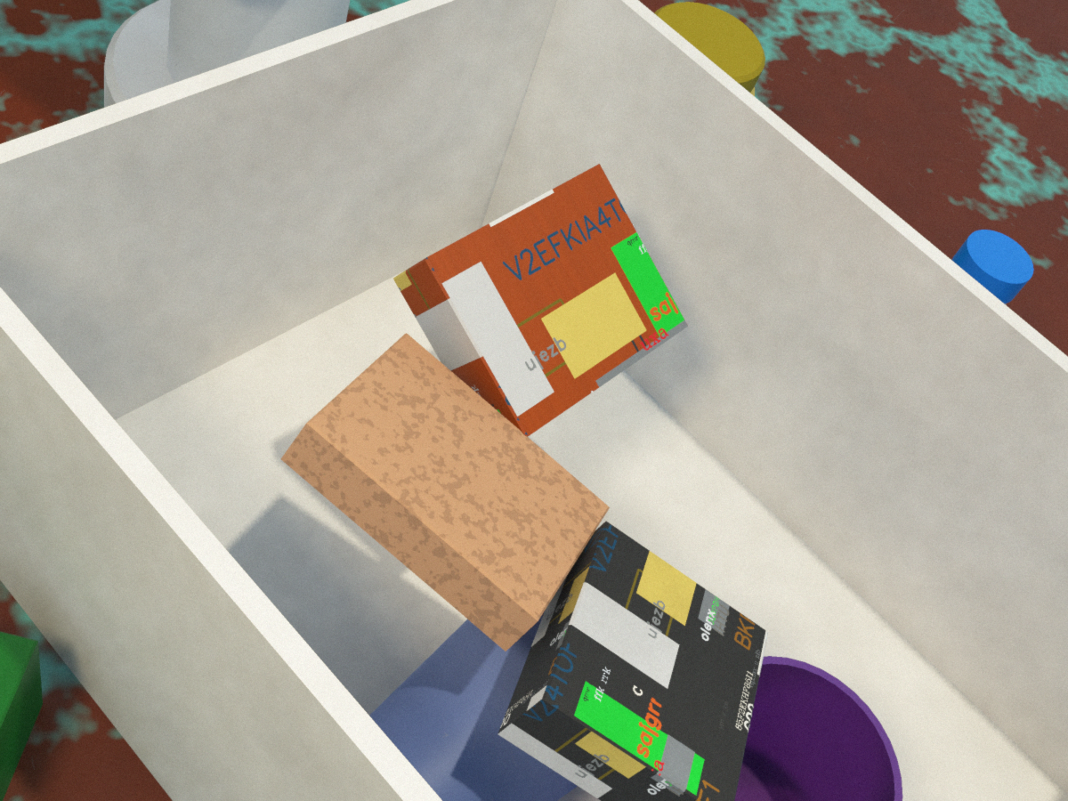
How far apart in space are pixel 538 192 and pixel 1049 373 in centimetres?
25.8

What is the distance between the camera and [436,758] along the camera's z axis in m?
0.415

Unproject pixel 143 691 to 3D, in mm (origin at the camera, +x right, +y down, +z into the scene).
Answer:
(-128, 95, 418)

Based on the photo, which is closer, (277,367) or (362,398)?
(362,398)

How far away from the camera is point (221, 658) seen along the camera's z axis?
0.349 metres

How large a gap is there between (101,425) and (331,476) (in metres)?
0.079

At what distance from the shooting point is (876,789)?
1.499 ft

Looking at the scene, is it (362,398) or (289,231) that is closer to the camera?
(362,398)

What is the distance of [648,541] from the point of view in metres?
0.576

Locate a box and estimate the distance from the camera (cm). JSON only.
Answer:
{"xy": [544, 302], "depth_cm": 45.8}

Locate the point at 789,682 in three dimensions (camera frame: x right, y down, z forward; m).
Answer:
(0.095, 0.104, 0.472)

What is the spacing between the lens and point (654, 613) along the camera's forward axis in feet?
1.361

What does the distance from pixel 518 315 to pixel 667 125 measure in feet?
0.463

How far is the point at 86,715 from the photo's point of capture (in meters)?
0.466

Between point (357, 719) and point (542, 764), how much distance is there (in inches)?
5.30

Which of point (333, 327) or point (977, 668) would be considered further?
point (333, 327)

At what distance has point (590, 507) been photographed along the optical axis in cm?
43.9

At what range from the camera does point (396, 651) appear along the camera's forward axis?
20.09 inches
